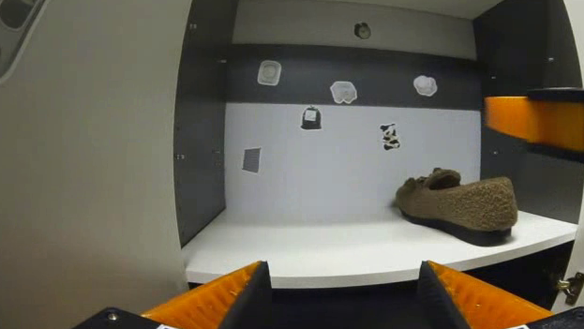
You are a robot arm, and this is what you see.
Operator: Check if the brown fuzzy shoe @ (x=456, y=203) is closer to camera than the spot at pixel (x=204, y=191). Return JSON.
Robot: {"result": true}
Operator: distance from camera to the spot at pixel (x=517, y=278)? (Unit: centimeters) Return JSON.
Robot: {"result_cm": 34}
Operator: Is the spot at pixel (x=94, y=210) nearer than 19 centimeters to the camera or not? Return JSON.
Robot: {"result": true}
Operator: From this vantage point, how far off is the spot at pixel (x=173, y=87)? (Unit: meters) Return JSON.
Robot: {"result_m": 0.23}
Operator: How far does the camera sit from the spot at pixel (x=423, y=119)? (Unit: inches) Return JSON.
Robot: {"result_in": 19}
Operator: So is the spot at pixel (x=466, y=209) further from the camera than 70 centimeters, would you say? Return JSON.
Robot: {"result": false}
